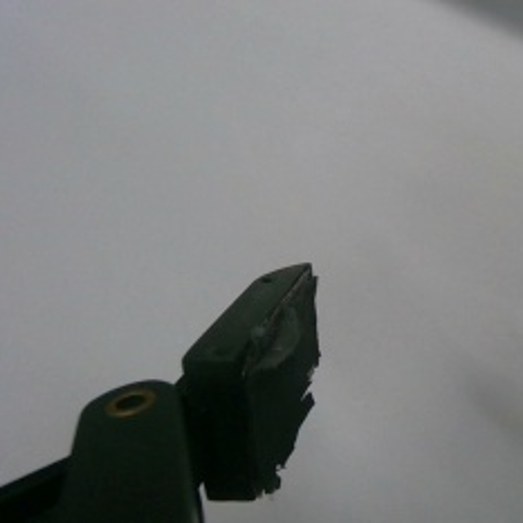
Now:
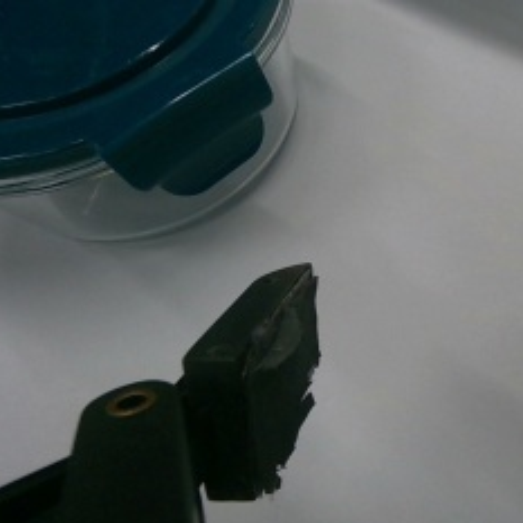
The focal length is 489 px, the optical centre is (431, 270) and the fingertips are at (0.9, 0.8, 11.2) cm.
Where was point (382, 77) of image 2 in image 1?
[407, 70]
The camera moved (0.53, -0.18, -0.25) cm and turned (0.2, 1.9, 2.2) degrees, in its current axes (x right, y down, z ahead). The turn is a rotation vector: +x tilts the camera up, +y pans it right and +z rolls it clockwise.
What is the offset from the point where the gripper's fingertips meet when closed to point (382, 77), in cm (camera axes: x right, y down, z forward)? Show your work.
Same point in image 1: (407, 70)
Lens distortion: small
With the camera's turn undone = (407, 70) rotated by (-0.2, -1.9, -2.2) degrees = (383, 73)
Disparity in y = 73 - 77 = -4 px, too small to triangulate
Depth by eye ≈ 22.9 cm
Right of the camera = (x - centre x) × depth / focal length = (382 - 431) × 22.9 / 489 = -2.3 cm
Down from the camera = (y - centre y) × depth / focal length = (77 - 270) × 22.9 / 489 = -9.0 cm
From the fingertips = (right, down, depth) - fingertips = (-2.3, -9.0, 22.9) - (0.9, 0.8, 11.2) = (-3.2, -9.8, 11.7) cm
Would the fingertips close on that exact spot? no
